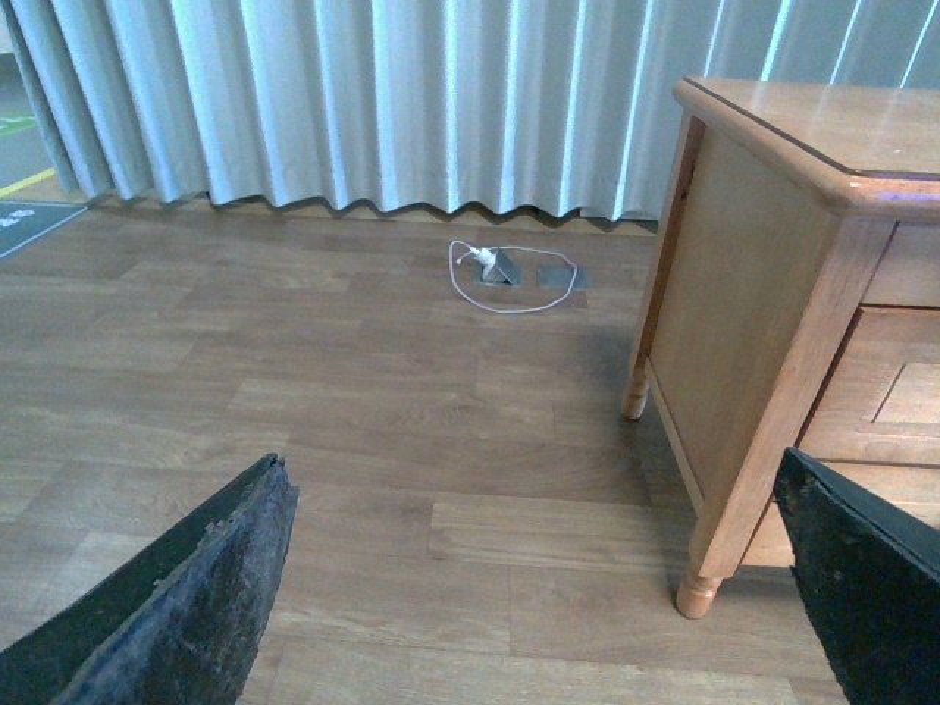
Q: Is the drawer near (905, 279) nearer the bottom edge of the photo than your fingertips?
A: No.
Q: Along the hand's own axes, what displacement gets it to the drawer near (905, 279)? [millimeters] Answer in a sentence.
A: Move the gripper 300 mm to the right, 89 mm down and 307 mm forward.
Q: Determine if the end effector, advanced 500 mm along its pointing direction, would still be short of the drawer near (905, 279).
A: No.
